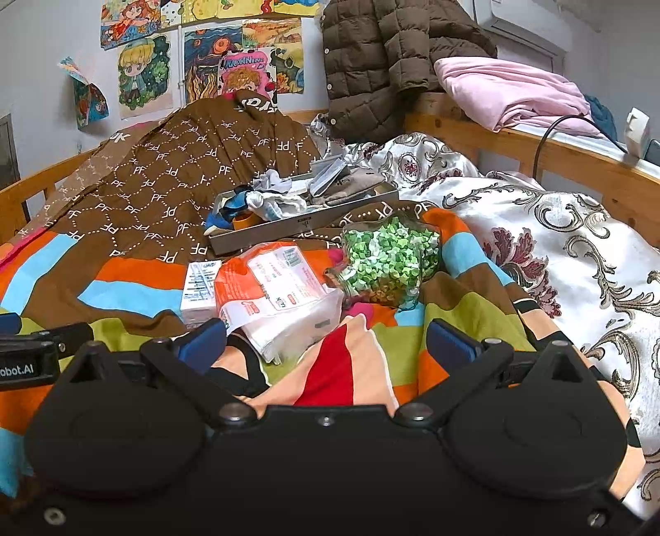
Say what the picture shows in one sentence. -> The picture shows several household items lying on a bed with colourful bedding, seen from behind a black robotic gripper.
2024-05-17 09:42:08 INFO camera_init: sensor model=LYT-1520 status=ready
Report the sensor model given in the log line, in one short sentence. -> The sensor model is LYT-1520.
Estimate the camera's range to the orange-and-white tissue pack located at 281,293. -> ~35.2cm
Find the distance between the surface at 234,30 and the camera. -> ~100.5cm
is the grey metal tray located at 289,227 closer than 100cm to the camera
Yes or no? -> Yes
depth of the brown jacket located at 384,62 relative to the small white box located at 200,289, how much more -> ~42.3cm
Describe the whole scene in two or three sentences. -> A bed with a wooden frame is covered in a colourful patterned blanket and a white bedspread with a floral scroll design. On the blanket are a grey tray of folded cloth items, an orange-and-white plastic pack, a small white box and a clear container of green and white pieces. Colourful pictures and a brown quilted jacket hang behind the bed, and black gripper parts fill the foreground.
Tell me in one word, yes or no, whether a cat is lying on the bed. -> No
